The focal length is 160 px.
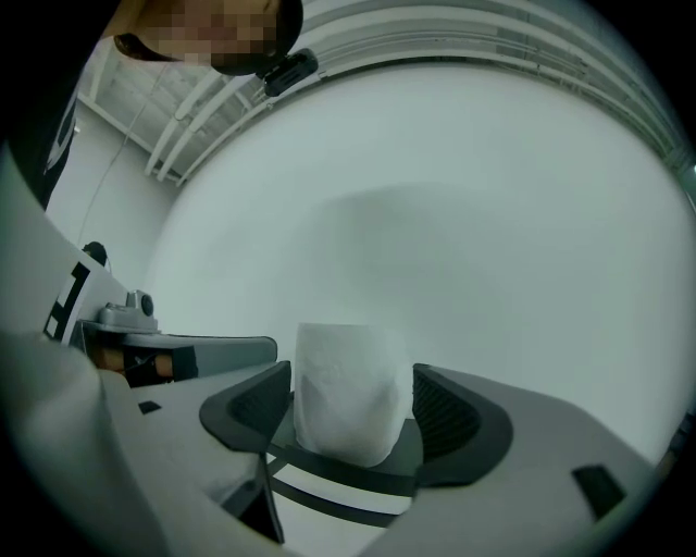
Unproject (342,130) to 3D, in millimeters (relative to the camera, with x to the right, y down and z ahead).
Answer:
(-20, -383, 342)

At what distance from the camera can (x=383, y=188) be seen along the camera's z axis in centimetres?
23.1

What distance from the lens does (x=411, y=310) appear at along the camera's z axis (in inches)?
6.65

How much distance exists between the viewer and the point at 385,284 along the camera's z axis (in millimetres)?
187

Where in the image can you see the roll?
(350, 392)

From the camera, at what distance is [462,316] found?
0.149 meters

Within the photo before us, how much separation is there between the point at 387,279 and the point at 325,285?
8.0 centimetres

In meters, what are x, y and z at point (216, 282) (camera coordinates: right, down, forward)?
(-0.289, 0.010, 0.300)

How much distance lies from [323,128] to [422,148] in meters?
0.324

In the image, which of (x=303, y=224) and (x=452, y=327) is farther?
(x=303, y=224)

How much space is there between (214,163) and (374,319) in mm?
1421

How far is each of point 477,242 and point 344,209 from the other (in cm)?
18.9

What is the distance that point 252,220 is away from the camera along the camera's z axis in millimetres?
323

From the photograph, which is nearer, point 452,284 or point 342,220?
point 452,284

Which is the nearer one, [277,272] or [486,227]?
[486,227]

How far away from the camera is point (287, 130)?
0.470 m

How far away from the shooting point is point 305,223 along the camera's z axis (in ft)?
0.860

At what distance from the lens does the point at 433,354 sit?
0.148 meters
